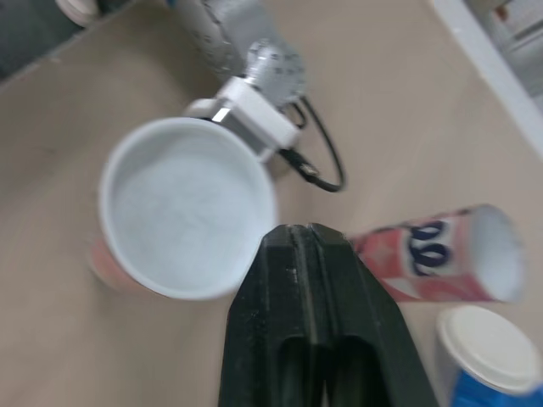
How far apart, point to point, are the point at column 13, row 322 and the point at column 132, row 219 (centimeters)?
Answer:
15.8 centimeters
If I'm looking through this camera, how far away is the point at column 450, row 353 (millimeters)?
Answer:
355 millimeters
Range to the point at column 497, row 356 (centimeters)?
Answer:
36.1 centimeters
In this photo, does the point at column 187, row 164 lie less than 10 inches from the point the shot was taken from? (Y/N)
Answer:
Y
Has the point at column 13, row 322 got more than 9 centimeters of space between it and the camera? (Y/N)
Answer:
Y
